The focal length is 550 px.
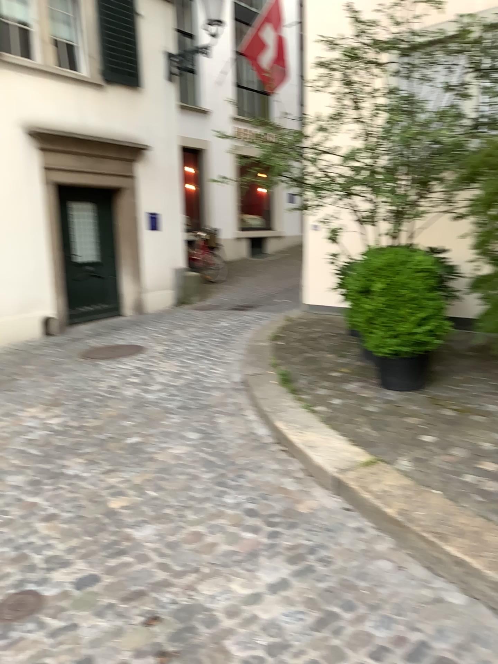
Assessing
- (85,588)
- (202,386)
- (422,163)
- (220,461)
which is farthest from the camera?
(202,386)

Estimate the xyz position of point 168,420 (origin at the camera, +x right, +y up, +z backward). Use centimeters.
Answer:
(-60, -67, -409)

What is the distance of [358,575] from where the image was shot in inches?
91.2

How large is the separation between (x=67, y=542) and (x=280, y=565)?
99cm

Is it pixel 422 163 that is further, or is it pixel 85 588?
pixel 422 163

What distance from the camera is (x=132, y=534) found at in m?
2.62

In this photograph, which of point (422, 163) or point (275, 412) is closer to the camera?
point (422, 163)

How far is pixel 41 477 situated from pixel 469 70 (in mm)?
4082

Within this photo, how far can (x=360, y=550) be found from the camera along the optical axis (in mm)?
2502

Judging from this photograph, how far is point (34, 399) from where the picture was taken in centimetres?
464

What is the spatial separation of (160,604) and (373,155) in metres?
2.93

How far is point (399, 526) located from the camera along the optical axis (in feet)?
8.43

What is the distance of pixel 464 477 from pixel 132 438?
2106 mm

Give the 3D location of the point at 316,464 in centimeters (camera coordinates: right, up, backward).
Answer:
(39, -79, -324)

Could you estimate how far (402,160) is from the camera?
3.64 metres

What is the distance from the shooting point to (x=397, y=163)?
3658 mm

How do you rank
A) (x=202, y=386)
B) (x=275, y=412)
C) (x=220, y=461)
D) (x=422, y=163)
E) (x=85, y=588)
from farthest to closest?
(x=202, y=386) > (x=275, y=412) > (x=422, y=163) > (x=220, y=461) > (x=85, y=588)

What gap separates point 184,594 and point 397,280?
260cm

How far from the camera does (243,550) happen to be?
2.49m

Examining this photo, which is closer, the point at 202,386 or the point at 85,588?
the point at 85,588

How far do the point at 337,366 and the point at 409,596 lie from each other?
9.12 feet

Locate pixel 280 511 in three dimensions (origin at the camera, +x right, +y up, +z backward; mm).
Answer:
(153, -921, -2822)

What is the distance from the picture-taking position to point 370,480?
2.90m
